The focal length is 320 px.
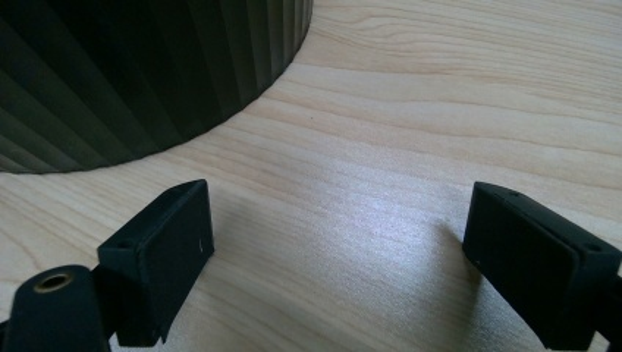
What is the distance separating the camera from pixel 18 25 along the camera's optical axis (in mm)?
66

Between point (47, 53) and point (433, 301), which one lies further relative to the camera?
point (433, 301)

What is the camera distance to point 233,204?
0.355 feet

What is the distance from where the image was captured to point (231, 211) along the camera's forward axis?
4.20 inches

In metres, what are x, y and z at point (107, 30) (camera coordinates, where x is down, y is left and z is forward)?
(-0.034, 0.047, 0.074)

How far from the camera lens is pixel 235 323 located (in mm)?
91

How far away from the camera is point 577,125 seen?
12.6cm

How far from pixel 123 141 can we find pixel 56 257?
42mm

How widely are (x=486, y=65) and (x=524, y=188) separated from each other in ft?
0.201

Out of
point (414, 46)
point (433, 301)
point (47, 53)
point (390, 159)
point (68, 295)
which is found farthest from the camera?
point (414, 46)

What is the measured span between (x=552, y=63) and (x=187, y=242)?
16.7 centimetres

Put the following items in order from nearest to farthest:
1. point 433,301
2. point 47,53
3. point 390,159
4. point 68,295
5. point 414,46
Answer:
1. point 68,295
2. point 47,53
3. point 433,301
4. point 390,159
5. point 414,46

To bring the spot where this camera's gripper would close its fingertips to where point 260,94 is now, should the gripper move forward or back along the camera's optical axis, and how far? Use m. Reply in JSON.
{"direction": "forward", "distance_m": 0.018}

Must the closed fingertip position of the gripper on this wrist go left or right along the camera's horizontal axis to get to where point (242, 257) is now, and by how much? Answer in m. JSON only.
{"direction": "left", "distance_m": 0.030}

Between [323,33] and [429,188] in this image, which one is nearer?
[429,188]

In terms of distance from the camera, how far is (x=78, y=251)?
10.0cm

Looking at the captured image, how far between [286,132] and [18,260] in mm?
95

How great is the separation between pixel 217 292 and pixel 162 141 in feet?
0.184

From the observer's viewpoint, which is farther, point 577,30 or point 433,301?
point 577,30

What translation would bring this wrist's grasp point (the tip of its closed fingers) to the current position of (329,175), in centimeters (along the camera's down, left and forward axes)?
(-0.7, 0.2, 0.1)

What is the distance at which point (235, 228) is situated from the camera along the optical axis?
0.104m

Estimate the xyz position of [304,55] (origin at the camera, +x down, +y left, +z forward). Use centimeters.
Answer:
(-5.4, 0.3, 14.2)

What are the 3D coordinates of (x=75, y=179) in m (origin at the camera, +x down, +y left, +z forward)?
(0.001, 0.083, 0.112)

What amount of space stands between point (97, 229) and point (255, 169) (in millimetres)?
55

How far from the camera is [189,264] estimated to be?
75 mm

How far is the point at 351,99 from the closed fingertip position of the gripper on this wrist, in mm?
43

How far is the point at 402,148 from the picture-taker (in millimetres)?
119
